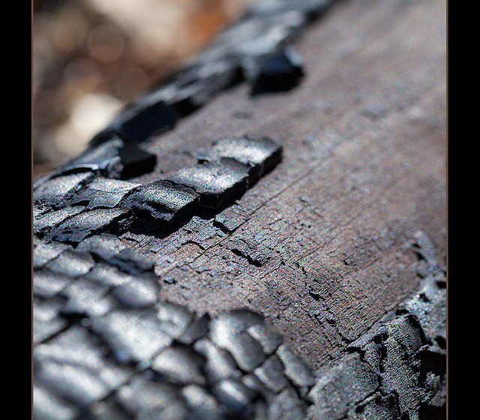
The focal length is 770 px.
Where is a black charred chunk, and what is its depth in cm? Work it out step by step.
Location: (112, 159)
Edges: (57, 169), (156, 157)
Size in the image = sqrt((156 - 57)^2 + (169 - 157)^2) = 100 px
Real size: about 3.0 cm
Distance = focal length * real size / size in the image = 770 * 3.0 / 100 = 23.1 cm
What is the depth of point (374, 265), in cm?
21.5
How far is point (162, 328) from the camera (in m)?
0.177
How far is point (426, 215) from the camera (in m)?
0.239
